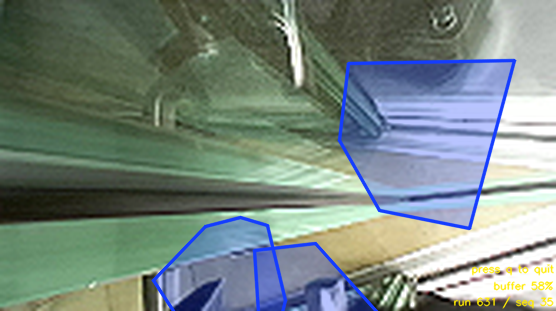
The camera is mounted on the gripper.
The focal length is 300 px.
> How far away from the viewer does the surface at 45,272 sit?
~8.0 cm.
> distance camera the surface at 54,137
~9.4 cm.
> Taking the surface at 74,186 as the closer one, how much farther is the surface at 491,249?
~81.4 cm.
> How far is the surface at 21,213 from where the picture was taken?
~7.5 cm.
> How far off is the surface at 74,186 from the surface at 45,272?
~2.5 cm.
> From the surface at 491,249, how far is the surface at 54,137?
~112.3 cm.
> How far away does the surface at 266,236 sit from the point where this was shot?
~19.1 cm.
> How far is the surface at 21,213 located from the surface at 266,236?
~13.4 cm.
